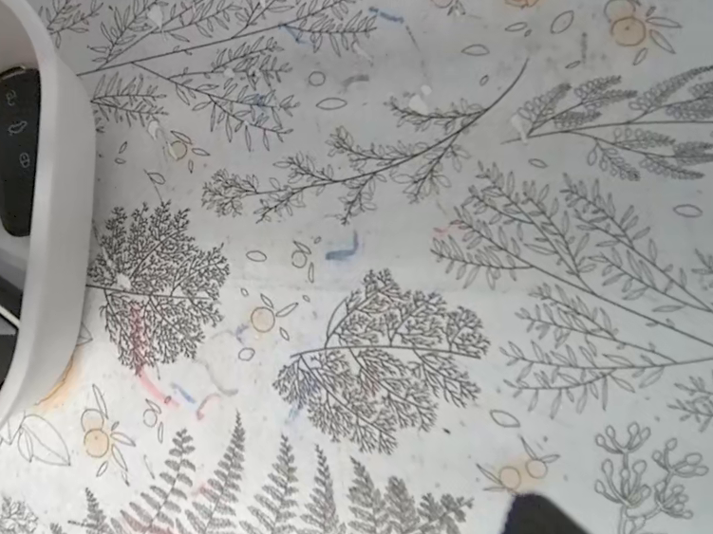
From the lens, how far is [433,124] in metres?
0.251

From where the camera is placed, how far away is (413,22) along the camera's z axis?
0.829ft

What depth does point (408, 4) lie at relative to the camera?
0.253m

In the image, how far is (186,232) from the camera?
0.251m

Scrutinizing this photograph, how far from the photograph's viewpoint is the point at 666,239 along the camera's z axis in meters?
0.251

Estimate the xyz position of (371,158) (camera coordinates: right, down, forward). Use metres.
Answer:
(0.004, -0.039, 0.251)

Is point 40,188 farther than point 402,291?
No

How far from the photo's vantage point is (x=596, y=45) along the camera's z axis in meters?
0.252

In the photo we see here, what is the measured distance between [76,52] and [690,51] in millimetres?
234

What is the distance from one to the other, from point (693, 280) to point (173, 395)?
184mm

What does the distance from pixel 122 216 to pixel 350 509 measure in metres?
0.133

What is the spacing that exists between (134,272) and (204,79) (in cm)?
8.0

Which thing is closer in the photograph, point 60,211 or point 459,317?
point 60,211

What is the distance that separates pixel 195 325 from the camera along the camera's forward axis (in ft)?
0.818

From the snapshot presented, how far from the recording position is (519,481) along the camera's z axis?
0.248m

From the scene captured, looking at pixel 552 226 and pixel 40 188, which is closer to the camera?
pixel 40 188

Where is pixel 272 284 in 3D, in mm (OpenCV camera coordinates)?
(-34, 6, 250)

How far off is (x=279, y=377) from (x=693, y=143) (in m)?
0.162

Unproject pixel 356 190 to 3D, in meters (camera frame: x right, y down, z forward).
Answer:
(-0.002, -0.028, 0.251)

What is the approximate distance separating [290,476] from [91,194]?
123 mm

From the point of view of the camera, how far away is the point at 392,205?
25.0cm
